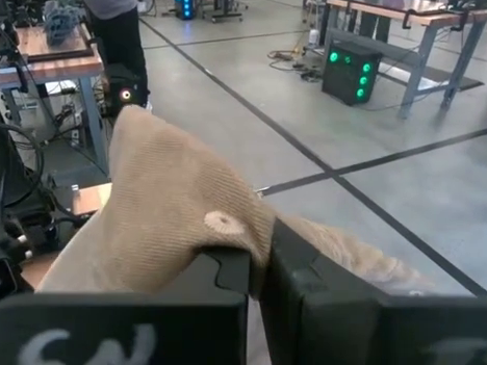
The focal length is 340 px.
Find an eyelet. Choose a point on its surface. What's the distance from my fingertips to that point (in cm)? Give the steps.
Where the fingertips would meet: pixel (247, 236), depth ≈ 10.9 cm
Eyelet: pixel (218, 224), depth ≈ 8.5 cm
Ahead = object depth − fingertip depth = 8.5 − 10.9 = -2.4 cm
Right of the fingertips ≈ -1.0 cm
Down from the fingertips ≈ -0.7 cm
Straight-line distance = √(ahead² + right² + down²) = √((-2.4)² + (-1.0)² + (-0.7)²) = 2.7 cm
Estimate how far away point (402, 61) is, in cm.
311.4
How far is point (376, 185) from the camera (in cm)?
233.3
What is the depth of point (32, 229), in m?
0.638
